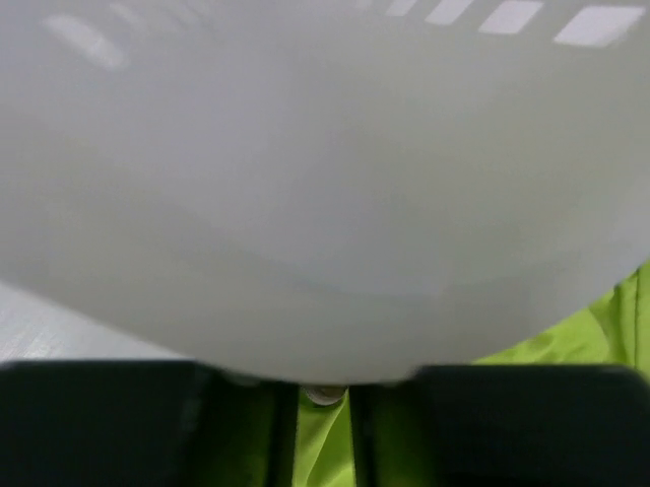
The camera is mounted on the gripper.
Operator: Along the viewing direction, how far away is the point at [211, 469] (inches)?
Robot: 1.5 in
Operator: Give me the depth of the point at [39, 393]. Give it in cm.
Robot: 3.1 cm
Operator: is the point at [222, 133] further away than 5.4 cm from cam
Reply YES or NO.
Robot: YES
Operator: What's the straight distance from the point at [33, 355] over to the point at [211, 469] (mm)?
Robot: 138 mm
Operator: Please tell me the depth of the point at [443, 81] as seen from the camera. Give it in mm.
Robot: 136 mm
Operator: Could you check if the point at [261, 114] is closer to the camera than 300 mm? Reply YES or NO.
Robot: YES
